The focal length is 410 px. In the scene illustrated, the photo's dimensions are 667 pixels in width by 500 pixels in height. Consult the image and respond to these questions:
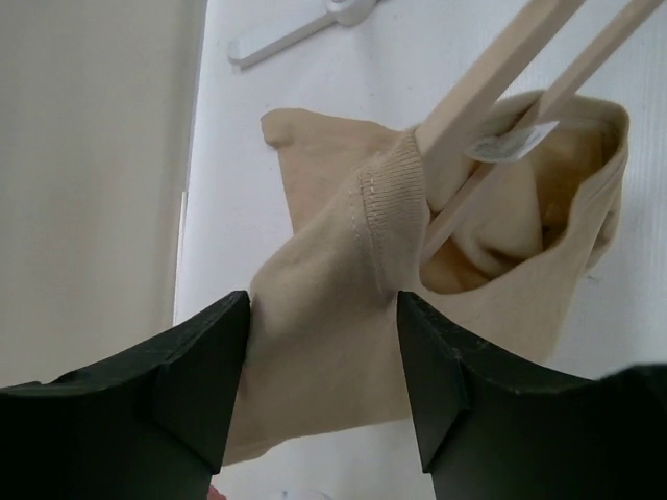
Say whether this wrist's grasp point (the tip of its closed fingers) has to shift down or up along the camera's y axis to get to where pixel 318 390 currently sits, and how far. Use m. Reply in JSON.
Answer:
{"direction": "down", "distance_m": 0.037}

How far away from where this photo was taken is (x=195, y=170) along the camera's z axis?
59.6 cm

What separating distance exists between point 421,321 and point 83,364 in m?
0.558

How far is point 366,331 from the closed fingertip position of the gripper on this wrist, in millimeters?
22

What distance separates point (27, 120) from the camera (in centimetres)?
46.1

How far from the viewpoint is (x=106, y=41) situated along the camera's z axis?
1.750ft

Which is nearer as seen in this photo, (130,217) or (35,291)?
(35,291)

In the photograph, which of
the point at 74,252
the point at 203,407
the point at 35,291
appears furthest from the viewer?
the point at 74,252

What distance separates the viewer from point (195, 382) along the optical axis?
0.094 m

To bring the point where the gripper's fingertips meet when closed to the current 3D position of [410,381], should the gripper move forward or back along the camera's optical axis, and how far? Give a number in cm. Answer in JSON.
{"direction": "back", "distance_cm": 3.0}

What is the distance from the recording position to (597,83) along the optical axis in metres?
0.328

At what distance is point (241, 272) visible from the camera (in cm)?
52.8

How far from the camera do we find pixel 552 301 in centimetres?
27.3

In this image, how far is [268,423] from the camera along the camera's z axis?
0.159 meters

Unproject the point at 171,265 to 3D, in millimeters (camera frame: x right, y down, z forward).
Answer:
(-249, 14, 614)

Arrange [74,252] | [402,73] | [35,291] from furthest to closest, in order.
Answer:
1. [74,252]
2. [35,291]
3. [402,73]

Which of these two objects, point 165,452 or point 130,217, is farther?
point 130,217

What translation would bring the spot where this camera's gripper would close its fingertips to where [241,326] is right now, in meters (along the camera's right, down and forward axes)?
(-0.026, 0.008, -0.012)

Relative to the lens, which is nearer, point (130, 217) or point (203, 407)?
point (203, 407)

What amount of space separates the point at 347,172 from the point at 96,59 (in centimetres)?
37.0

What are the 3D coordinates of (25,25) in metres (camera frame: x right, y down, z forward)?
(-0.351, -0.260, 0.457)

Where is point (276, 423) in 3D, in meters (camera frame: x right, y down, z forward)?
(-0.024, 0.067, 0.162)

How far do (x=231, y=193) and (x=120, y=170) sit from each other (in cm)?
16.0

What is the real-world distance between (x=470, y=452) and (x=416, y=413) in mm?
45

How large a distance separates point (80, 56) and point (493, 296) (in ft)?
1.848

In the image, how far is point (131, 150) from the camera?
570 millimetres

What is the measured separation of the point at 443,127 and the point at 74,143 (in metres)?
0.530
